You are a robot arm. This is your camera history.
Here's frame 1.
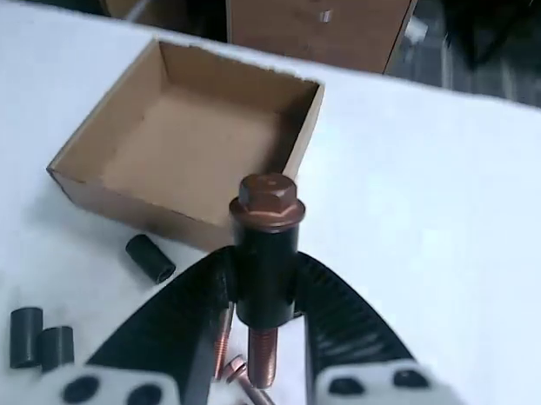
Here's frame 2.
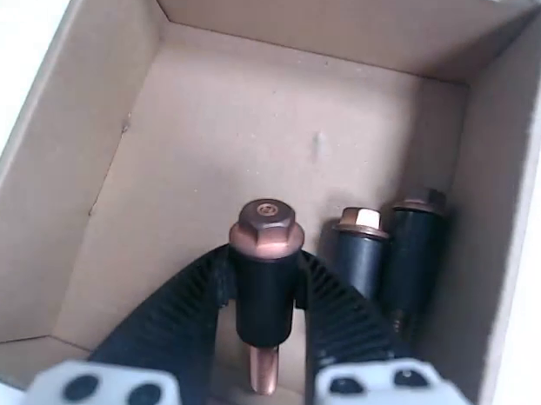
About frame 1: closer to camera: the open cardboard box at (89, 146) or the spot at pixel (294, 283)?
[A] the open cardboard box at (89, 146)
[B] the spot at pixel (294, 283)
[B]

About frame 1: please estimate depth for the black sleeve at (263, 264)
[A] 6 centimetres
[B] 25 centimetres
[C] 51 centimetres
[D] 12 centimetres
[D]

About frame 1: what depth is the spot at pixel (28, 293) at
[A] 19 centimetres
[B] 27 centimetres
[B]

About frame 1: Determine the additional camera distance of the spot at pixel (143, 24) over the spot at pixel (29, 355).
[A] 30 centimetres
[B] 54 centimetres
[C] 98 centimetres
[C]

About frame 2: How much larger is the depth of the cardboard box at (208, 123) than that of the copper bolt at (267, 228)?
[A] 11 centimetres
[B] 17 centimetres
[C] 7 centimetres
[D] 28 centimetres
[C]

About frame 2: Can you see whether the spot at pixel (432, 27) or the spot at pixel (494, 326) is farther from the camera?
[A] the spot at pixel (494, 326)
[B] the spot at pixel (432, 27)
[B]

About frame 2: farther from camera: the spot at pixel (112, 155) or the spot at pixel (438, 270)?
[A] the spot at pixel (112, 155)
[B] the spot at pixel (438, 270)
[A]

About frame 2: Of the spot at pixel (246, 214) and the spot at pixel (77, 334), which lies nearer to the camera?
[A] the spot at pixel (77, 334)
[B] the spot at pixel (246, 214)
[B]

